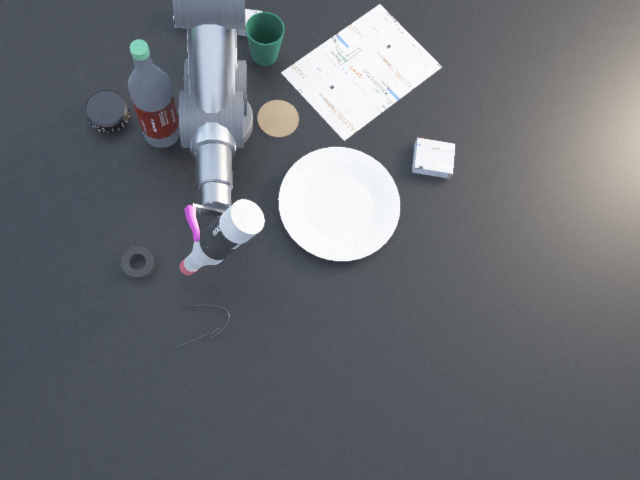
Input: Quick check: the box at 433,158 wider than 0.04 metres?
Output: Yes
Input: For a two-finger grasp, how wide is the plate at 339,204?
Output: 0.25 metres
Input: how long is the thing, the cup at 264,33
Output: 0.11 metres
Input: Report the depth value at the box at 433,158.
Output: 1.42 metres
